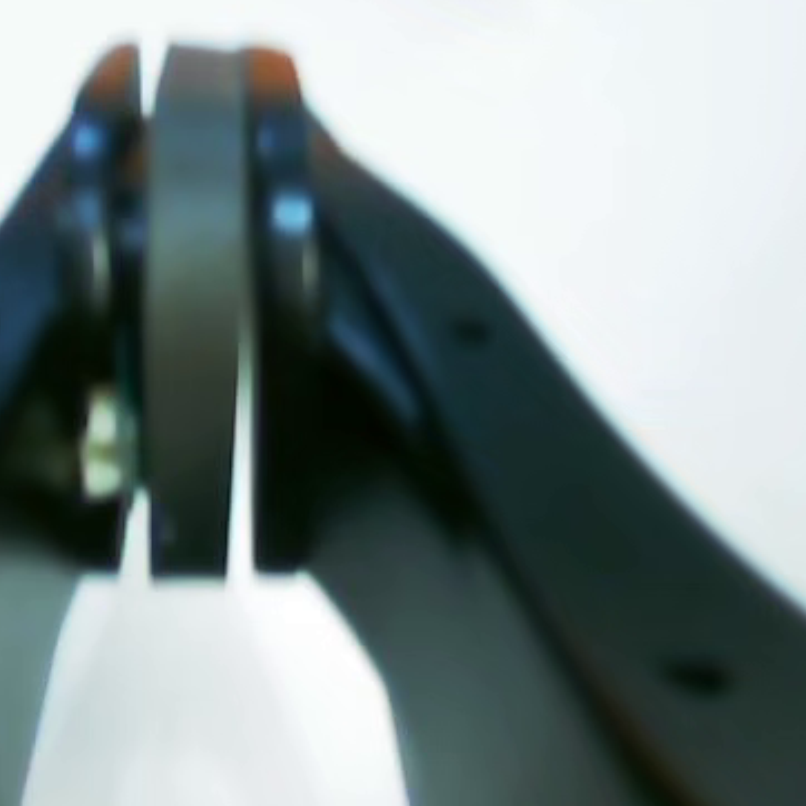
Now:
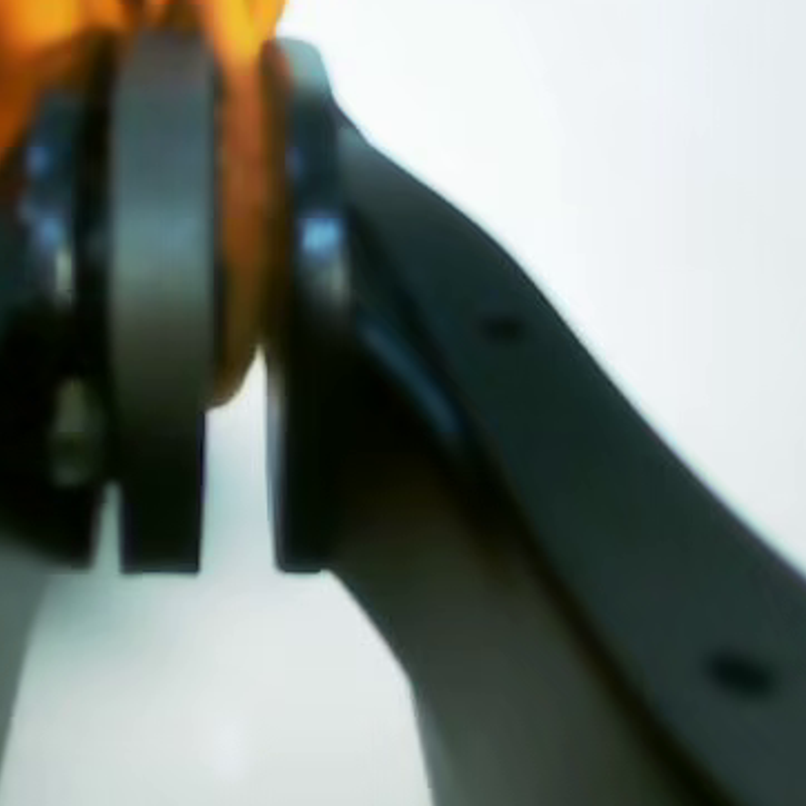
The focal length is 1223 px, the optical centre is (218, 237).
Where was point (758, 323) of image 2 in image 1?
[802, 357]
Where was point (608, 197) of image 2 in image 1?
[709, 246]
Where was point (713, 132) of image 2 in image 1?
[786, 220]
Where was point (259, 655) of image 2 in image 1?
hidden
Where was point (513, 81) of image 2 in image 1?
[654, 154]
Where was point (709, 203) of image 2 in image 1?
[777, 267]
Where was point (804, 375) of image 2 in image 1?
out of view
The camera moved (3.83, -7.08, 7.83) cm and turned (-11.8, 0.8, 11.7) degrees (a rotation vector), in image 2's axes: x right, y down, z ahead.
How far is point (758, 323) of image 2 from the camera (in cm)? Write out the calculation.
Match in image 1: (802, 357)
Lens distortion: small
With the camera's turn undone = (802, 357) rotated by (11.8, -0.8, -11.7) degrees = (774, -14)
Shift in y = -14 - 323 = -337 px
Pixels from centre = -14 - 237 = -251 px
Depth = (focal length * move down - pixels from centre * move ahead) / shift = (1223 * (-7.08) - (-251) * 7.83) / (-337) = (-8658.84 - (-1965.33)) / (-337) = -6693.51 / (-337) = 19.9 cm
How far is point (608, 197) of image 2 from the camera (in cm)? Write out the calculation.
Match in image 1: (709, 246)
Lens distortion: small
With the camera's turn undone = (709, 246) rotated by (11.8, -0.8, -11.7) degrees = (668, -108)
Shift in y = -108 - 197 = -305 px
Pixels from centre = -108 - 237 = -345 px
Depth = (focal length * move down - pixels from centre * move ahead) / shift = (1223 * (-7.08) - (-345) * 7.83) / (-305) = (-8658.84 - (-2701.35)) / (-305) = -5957.49 / (-305) = 19.5 cm
